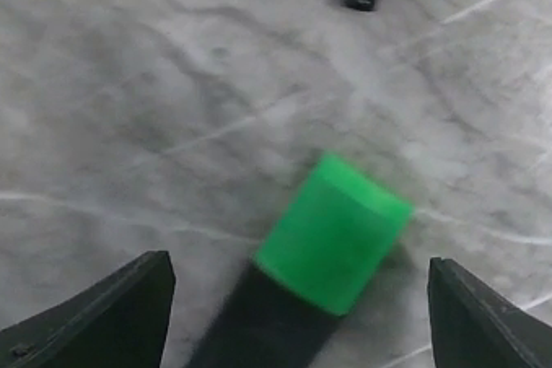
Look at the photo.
From where the picture was taken, the green highlighter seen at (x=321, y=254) is about 6.0 inches away.
The arm's lateral step to align the jaws with the green highlighter is 0.2 inches to the right.
